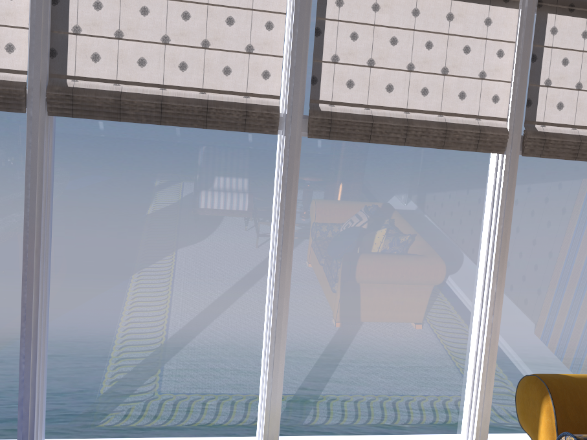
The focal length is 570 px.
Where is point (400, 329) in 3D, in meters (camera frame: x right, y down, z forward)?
(4.89, 4.99, 26.03)

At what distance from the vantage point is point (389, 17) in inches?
143

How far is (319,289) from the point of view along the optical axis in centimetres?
2571

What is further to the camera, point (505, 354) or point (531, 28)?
point (505, 354)

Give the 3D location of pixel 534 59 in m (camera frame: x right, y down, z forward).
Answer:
(1.61, -1.07, 3.84)

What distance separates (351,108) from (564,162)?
26.6 m

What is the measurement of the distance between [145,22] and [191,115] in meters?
0.60

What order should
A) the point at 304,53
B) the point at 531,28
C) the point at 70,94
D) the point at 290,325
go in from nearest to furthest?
the point at 70,94 < the point at 304,53 < the point at 531,28 < the point at 290,325

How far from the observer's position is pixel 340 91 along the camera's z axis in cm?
364

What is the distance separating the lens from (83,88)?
11.0ft

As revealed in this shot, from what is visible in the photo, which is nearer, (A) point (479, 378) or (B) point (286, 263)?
(B) point (286, 263)

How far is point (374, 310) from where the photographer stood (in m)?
26.0

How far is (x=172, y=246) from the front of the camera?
24485mm

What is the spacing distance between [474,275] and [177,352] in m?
13.7

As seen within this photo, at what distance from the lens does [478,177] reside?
27.2 meters

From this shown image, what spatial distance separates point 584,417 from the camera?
7.54 feet

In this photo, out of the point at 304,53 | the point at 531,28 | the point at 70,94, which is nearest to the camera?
the point at 70,94

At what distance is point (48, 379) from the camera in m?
22.5

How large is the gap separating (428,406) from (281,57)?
82.0 ft

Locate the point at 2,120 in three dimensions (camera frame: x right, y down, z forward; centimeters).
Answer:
(-1188, -406, 2357)

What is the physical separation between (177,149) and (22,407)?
75.2ft

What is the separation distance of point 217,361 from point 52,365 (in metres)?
6.52

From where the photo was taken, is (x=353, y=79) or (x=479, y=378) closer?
(x=353, y=79)
